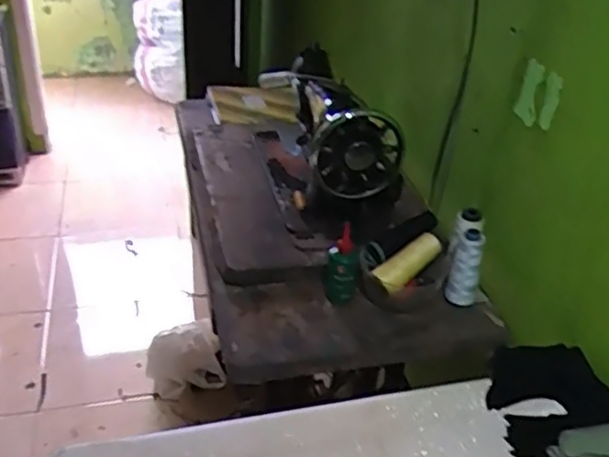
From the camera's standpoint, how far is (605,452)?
2.186ft

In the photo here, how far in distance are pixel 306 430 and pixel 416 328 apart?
0.862ft

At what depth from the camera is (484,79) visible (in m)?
1.078

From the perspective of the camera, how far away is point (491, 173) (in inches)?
42.01

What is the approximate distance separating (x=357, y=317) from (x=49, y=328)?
1.420 m

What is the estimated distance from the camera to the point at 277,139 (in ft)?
4.476

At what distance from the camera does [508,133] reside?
103.0 cm

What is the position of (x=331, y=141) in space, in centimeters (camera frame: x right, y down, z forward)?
(3.9, -12.4, 96.7)

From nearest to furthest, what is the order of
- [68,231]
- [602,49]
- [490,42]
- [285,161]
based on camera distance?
[602,49] < [490,42] < [285,161] < [68,231]

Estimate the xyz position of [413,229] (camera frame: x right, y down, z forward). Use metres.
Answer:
(0.158, 0.002, 0.980)

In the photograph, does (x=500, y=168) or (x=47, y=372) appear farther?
(x=47, y=372)

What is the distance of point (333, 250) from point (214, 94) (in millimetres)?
768

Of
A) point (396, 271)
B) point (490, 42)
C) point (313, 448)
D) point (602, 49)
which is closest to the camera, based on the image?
point (313, 448)

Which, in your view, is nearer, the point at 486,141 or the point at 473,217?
the point at 473,217

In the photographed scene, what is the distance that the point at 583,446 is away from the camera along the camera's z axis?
0.675 m

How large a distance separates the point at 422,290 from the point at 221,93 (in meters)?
0.833

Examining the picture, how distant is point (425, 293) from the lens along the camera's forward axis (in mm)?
939

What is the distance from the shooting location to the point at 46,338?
205.3 centimetres

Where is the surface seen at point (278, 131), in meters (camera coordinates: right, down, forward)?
(-0.054, -0.199, 1.401)

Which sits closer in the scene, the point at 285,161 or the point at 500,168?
the point at 500,168

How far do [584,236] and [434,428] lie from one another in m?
0.315

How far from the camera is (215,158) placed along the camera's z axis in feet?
4.333

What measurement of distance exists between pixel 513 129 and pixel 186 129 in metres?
0.715
